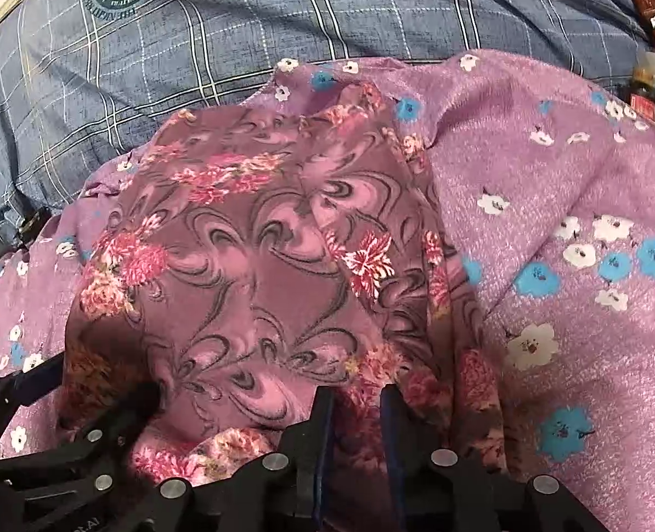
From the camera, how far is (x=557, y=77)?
0.793 feet

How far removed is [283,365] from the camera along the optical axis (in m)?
0.128

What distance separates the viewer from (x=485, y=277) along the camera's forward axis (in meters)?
0.143

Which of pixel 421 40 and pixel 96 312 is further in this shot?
pixel 421 40

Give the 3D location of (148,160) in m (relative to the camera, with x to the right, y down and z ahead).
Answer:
(-0.131, -0.080, 0.216)

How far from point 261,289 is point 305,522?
9.9 centimetres

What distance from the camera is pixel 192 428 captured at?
12.4cm

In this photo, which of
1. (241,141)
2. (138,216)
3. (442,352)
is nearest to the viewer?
(442,352)

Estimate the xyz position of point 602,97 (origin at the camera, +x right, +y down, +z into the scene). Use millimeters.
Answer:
(265, -182, 222)

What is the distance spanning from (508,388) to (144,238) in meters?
0.188

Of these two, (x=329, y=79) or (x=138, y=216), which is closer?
(x=138, y=216)

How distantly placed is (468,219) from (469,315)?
7.0 cm

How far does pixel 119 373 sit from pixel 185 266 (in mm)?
63

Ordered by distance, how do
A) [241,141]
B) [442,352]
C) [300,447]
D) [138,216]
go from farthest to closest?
1. [241,141]
2. [138,216]
3. [442,352]
4. [300,447]

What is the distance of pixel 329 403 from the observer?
104 millimetres

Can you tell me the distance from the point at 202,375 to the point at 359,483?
79 millimetres

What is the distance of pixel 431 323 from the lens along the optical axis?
0.125 metres

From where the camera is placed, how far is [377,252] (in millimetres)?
142

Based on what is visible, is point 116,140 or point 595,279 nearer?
point 595,279

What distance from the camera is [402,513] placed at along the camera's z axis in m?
0.058

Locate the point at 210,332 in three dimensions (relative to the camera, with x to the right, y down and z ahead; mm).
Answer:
(-51, 28, 139)

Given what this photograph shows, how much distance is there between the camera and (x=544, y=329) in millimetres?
121

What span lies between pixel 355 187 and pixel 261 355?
9.0 centimetres
